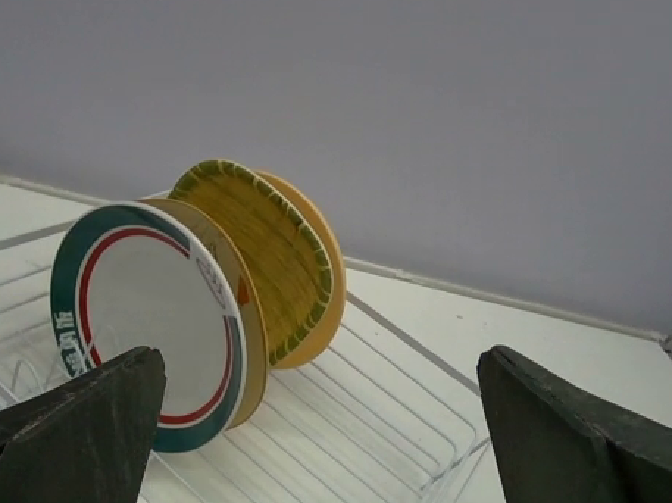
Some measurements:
**Question:** Find the depth of the spot at (563, 228). (Unit: centimeters) No need to be exact. Reply in plain English.
**Answer:** Looks like 86 centimeters.

**Question:** Which is more close to camera, the spot at (271, 66) or the spot at (175, 272)? Reply in plain English.
**Answer:** That would be the spot at (175, 272).

**Question:** Estimate the camera's range to the spot at (93, 400). (Unit: centimeters) No need to be exact. Reply in plain English.
**Answer:** Depth: 11 centimeters.

**Question:** Now determine: the spot at (237, 227) or the spot at (618, 327), which is farther from the camera? Reply in plain English.
**Answer:** The spot at (618, 327), by depth.

**Question:** distance from camera to the spot at (252, 319) (centimeters)? No need to be exact. Reply in plain English.
**Answer:** 40 centimeters.

**Question:** Find the real distance, not the image one, between the spot at (252, 319) and the spot at (271, 66). (Unit: centimeters) No need to be exact. Reply in plain English.
**Answer:** I'd say 38 centimeters.

